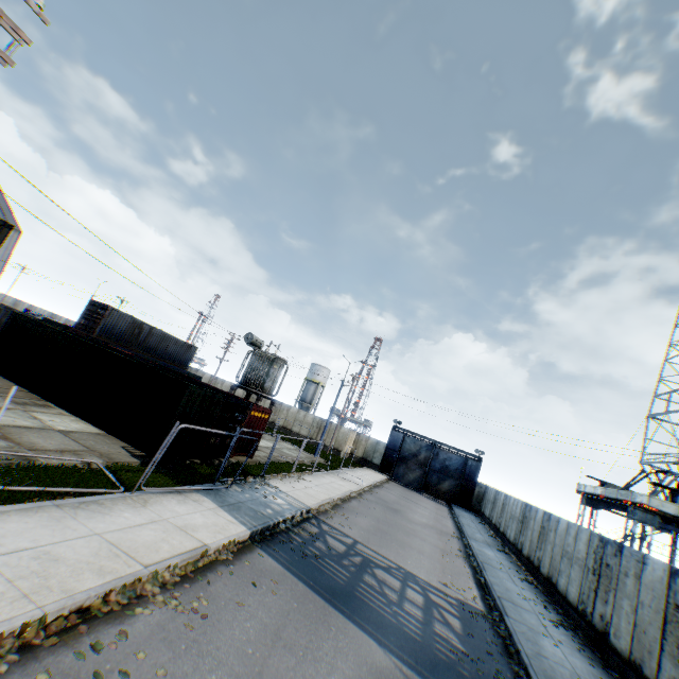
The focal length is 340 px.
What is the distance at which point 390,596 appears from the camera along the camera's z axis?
31.4ft

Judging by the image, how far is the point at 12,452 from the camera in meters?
8.59

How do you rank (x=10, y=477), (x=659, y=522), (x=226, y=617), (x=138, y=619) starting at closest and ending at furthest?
1. (x=138, y=619)
2. (x=226, y=617)
3. (x=10, y=477)
4. (x=659, y=522)

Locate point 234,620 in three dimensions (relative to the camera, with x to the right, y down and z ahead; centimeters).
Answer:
(-189, 509, 615)

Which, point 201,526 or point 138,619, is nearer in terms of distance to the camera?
point 138,619

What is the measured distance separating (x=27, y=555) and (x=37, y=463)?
175 inches

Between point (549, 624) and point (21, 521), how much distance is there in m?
15.6

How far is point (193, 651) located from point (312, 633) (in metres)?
2.47

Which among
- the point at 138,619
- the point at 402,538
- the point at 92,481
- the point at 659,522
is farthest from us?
the point at 659,522

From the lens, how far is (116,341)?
3098 centimetres

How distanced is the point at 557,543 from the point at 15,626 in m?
19.6

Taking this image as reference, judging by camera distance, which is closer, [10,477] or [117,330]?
[10,477]

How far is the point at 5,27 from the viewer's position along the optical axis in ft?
22.8

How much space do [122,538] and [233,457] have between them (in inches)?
465

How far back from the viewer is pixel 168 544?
736 cm

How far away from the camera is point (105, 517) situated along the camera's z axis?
7480 mm

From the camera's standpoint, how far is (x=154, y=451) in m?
13.0

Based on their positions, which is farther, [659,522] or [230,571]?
[659,522]

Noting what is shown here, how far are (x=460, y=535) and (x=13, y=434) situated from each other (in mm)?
24428

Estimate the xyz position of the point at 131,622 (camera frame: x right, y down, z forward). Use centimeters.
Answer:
(-320, 434, 521)

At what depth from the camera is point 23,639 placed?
428cm

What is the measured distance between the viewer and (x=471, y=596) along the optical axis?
12.1m

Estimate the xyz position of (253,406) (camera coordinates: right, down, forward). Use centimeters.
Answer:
(-471, 367, 1850)
